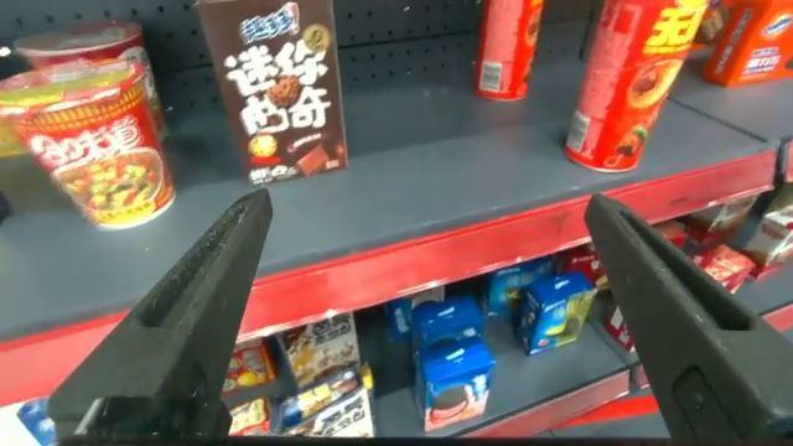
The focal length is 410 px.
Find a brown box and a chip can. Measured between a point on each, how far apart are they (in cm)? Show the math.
Brown box: at (270, 37), depth ≈ 30.5 cm
Chip can: at (511, 22), depth ≈ 47.0 cm
Difference in the image plane ≈ 25.0 cm
Depth difference = 47.0 - 30.5 = 16.5 cm
Straight-line distance = √(difference in the image plane² + depth difference²) = √(25.0² + 16.5²) = 30.0 cm
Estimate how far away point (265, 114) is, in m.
0.336
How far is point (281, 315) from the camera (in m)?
0.304
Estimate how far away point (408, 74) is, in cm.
53.6
